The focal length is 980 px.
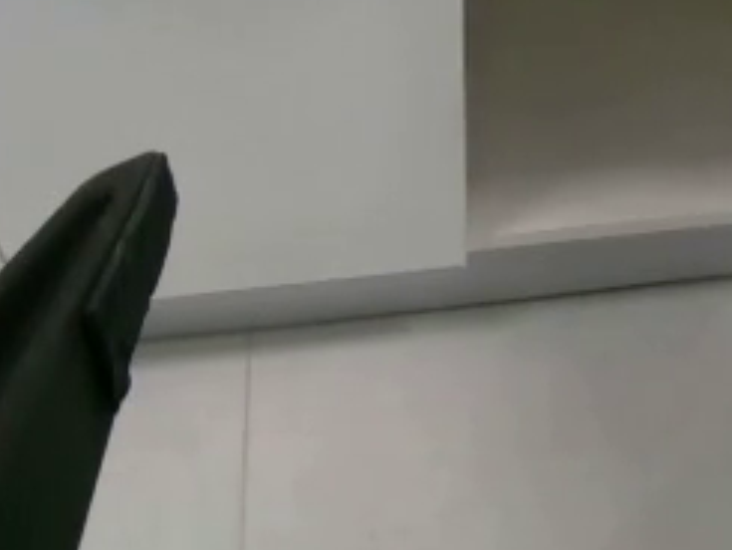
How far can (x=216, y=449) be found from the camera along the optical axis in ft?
2.753

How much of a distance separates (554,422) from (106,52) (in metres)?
0.460

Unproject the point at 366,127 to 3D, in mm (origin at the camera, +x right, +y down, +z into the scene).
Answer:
(2, -110, 727)

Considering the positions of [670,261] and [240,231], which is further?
[670,261]

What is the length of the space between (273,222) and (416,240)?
11.6 centimetres

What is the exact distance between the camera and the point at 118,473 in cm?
82.7

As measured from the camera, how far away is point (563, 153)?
87.6cm

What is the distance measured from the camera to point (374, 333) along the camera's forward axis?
35.63 inches

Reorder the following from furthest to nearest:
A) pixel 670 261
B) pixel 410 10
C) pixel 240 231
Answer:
pixel 670 261 > pixel 240 231 > pixel 410 10

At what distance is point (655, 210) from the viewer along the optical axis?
816 millimetres

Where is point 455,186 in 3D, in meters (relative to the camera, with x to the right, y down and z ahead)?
(0.072, -0.070, 0.766)

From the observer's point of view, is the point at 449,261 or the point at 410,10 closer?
the point at 410,10

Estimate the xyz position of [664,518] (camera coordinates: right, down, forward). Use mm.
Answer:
(239, 194, 761)

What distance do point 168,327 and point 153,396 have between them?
66 millimetres

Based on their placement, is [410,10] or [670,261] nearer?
[410,10]

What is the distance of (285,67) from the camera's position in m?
0.694

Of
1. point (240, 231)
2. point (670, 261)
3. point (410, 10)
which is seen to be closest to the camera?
point (410, 10)

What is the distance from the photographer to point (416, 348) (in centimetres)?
89.2

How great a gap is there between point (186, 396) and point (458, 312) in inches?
9.97

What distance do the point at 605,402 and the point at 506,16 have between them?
422 millimetres

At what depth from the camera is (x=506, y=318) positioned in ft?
2.971

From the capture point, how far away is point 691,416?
81.9 centimetres

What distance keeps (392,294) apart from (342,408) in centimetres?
11.8
